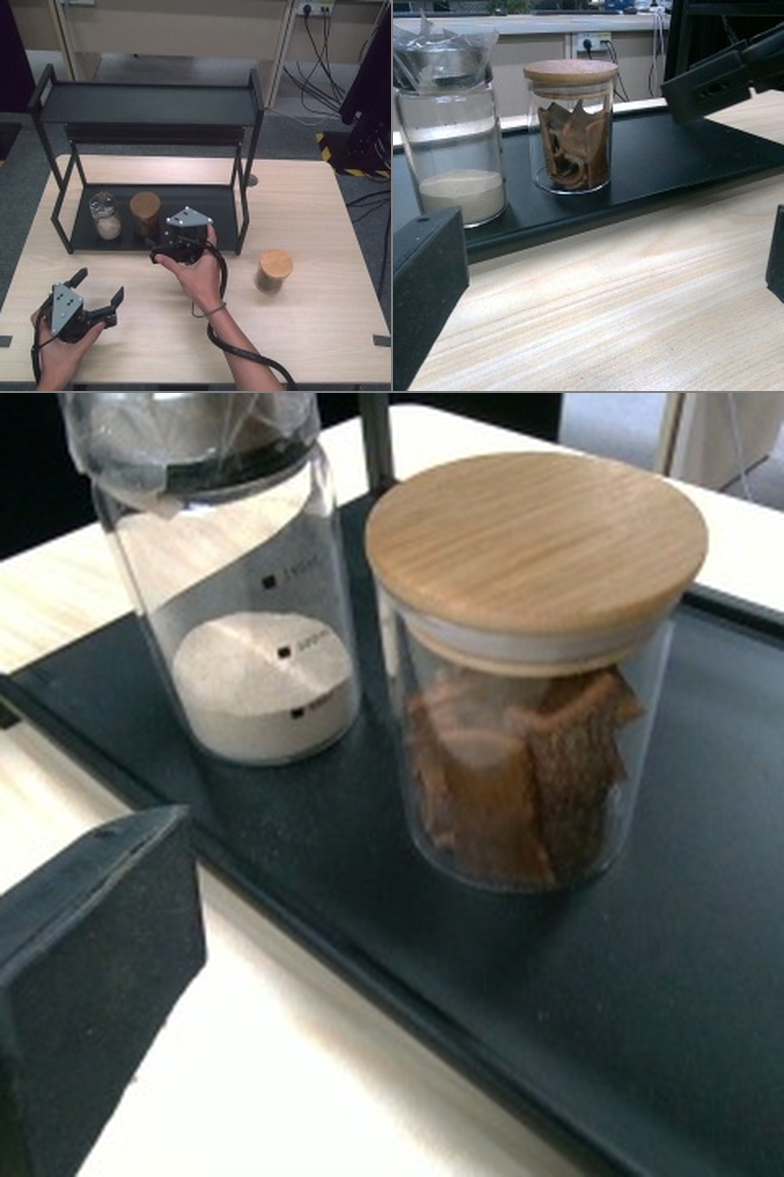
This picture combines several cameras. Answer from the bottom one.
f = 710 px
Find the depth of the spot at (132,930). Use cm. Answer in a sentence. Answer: The camera sees the spot at (132,930) at a depth of 6.7 cm.
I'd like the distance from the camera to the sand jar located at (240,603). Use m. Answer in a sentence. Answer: The sand jar located at (240,603) is at a depth of 0.180 m.
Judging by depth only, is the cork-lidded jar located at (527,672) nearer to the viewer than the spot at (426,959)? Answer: yes
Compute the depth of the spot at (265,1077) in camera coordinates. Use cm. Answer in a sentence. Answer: Relative to the camera, the spot at (265,1077) sits at a depth of 16.7 cm.
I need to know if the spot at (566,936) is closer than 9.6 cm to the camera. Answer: no
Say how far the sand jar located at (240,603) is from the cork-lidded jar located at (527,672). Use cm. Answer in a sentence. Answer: distance from the sand jar located at (240,603) to the cork-lidded jar located at (527,672) is roughly 8.4 cm
